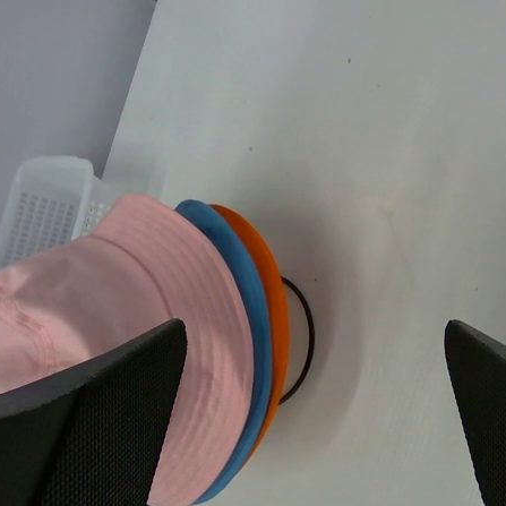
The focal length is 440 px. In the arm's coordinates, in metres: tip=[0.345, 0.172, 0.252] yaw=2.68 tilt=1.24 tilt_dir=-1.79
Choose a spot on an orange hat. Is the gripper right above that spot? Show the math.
Orange hat: pixel (272, 300)
Spot straight below the gripper: (499, 364)
Offset right in the image ≈ -0.133 m
Offset up in the image ≈ 0.049 m
Image right, in the arm's axes = (cos(yaw), sin(yaw)) = (cos(2.68), sin(2.68)) = (-0.895, 0.445)
Image up, in the arm's axes = (-sin(yaw), cos(yaw)) = (-0.445, -0.895)
Move = offset right × image right + offset up × image up = -0.133 × (-0.895, 0.445) + 0.049 × (-0.445, -0.895) = (0.097, -0.103) m
New position = tip + move = (0.345, 0.172) + (0.097, -0.103) = (0.442, 0.069) m
Distance to move = √(0.097² + (-0.103)²) = 0.141 m
Lined up (within 0.02 m)? 0.141 ≥ 0.02, so no
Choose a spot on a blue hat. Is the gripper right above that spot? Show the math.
Blue hat: pixel (259, 327)
Spot straight below the gripper: (499, 364)
Offset right in the image ≈ -0.136 m
Offset up in the image ≈ 0.027 m
Image right, in the arm's axes = (cos(yaw), sin(yaw)) = (cos(2.68), sin(2.68)) = (-0.895, 0.445)
Image up, in the arm's axes = (-sin(yaw), cos(yaw)) = (-0.445, -0.895)
Move = offset right × image right + offset up × image up = -0.136 × (-0.895, 0.445) + 0.027 × (-0.445, -0.895) = (0.110, -0.085) m
New position = tip + move = (0.345, 0.172) + (0.110, -0.085) = (0.455, 0.087) m
Distance to move = √(0.110² + (-0.085)²) = 0.139 m
Lined up (within 0.02 m)? 0.139 ≥ 0.02, so no
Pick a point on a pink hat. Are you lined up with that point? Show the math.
Pink hat: pixel (88, 318)
Spot straight below the gripper: (499, 364)
Offset right in the image ≈ -0.173 m
Offset up in the image ≈ 0.022 m
Image right, in the arm's axes = (cos(yaw), sin(yaw)) = (cos(2.68), sin(2.68)) = (-0.895, 0.445)
Image up, in the arm's axes = (-sin(yaw), cos(yaw)) = (-0.445, -0.895)
Move = offset right × image right + offset up × image up = -0.173 × (-0.895, 0.445) + 0.022 × (-0.445, -0.895) = (0.145, -0.097) m
New position = tip + move = (0.345, 0.172) + (0.145, -0.097) = (0.490, 0.075) m
Distance to move = √(0.145² + (-0.097)²) = 0.174 m
Lined up (within 0.02 m)? 0.174 ≥ 0.02, so no
